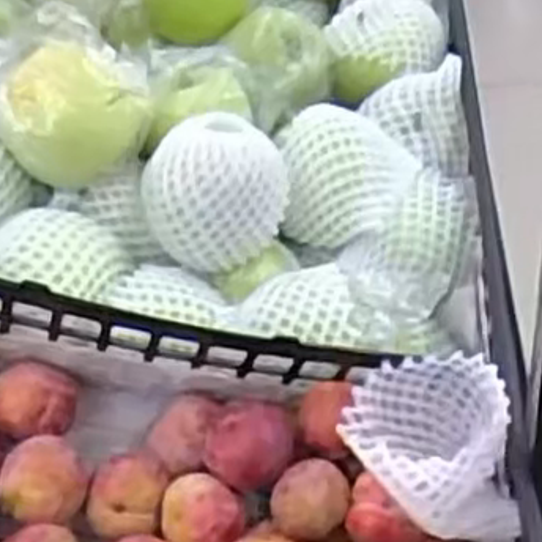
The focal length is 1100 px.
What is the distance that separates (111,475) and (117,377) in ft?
0.208

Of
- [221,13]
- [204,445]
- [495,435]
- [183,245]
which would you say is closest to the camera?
[495,435]

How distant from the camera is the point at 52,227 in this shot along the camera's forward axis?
0.637m

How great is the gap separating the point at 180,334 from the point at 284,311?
8.0 cm

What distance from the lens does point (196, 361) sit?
1.900ft

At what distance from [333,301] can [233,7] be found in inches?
11.29

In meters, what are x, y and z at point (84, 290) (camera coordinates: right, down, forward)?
(-0.105, 0.011, 0.626)

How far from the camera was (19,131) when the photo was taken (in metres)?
0.631

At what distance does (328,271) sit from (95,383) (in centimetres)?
14.7

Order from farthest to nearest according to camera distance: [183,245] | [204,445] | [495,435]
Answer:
[183,245] > [204,445] > [495,435]

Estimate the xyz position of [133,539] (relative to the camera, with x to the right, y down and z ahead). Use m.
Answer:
(-0.067, 0.131, 0.543)

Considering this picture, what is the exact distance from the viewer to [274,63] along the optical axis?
0.740m

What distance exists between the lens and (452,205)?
691 mm

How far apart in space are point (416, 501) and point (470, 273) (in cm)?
19.9

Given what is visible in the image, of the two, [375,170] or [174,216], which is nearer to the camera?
[174,216]

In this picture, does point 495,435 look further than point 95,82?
No

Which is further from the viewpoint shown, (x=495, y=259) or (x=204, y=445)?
(x=495, y=259)

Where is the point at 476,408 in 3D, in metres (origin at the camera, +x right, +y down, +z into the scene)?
(0.109, 0.073, 0.579)

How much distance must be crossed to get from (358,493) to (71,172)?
0.256m

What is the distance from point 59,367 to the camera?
59.8 cm

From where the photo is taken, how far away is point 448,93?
0.750 m

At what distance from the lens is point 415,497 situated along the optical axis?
1.688 ft

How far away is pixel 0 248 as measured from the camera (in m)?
0.627
